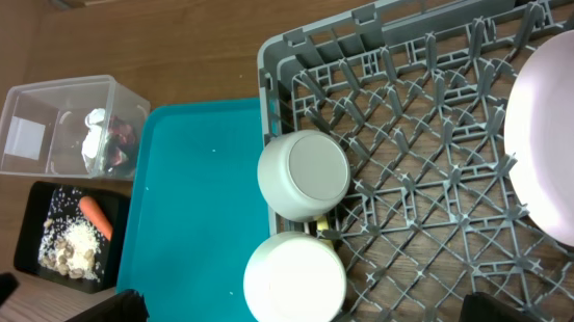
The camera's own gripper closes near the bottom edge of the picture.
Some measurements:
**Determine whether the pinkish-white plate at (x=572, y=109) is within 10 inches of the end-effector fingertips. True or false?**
False.

